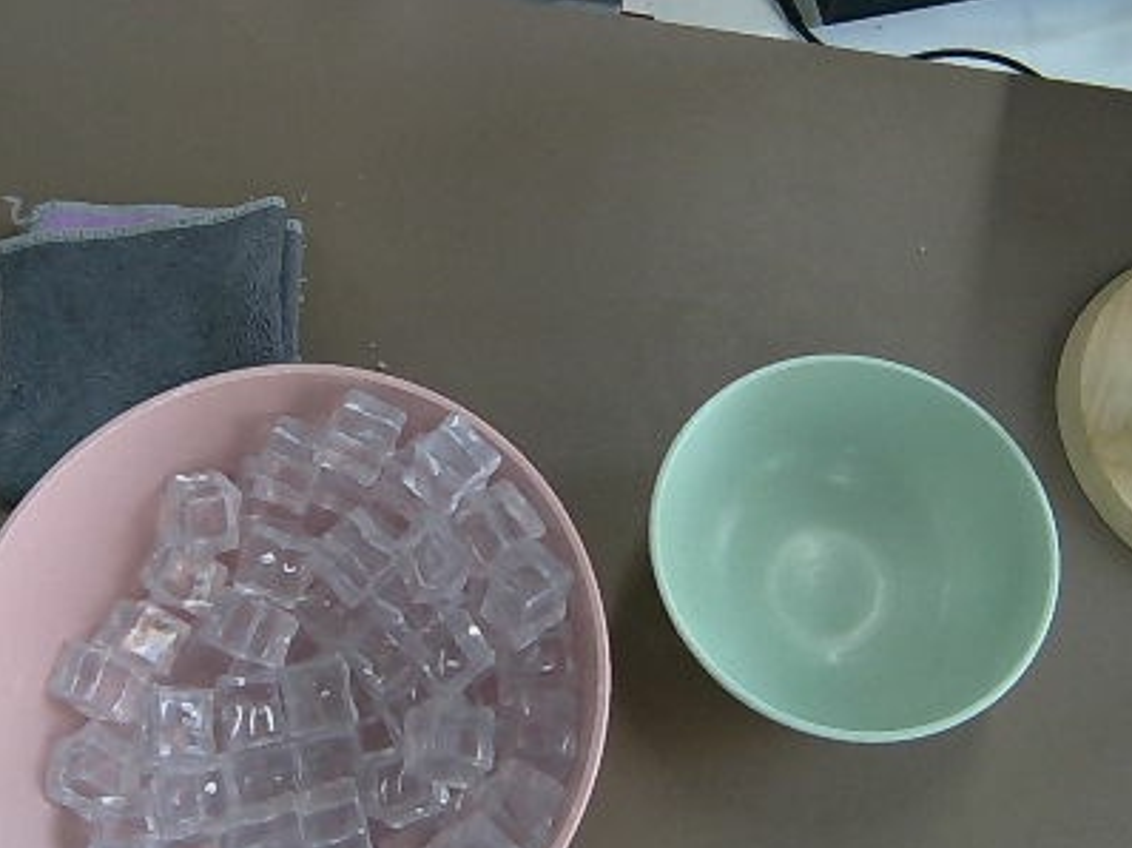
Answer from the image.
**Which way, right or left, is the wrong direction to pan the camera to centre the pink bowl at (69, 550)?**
right

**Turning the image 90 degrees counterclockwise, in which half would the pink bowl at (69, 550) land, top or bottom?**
bottom

